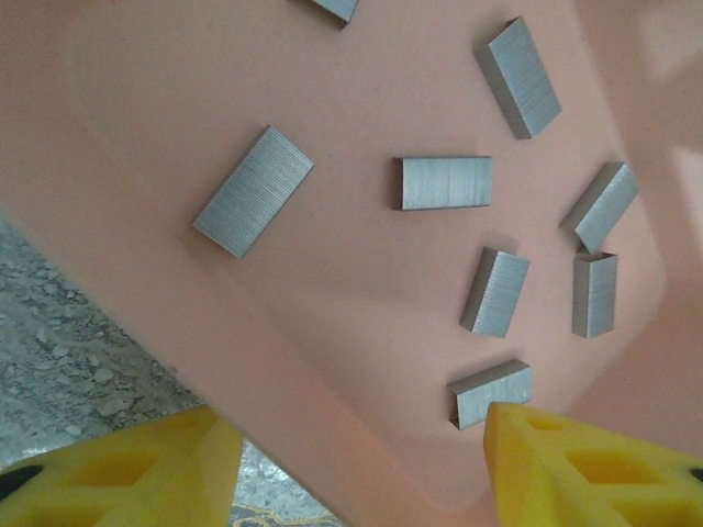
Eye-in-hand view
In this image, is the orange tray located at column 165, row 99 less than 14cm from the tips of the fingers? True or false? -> True
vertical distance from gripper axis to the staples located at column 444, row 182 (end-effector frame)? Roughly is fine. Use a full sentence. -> The gripper's vertical error to the staples located at column 444, row 182, expressed in its own frame, is 4cm up.
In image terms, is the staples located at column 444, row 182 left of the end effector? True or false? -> False
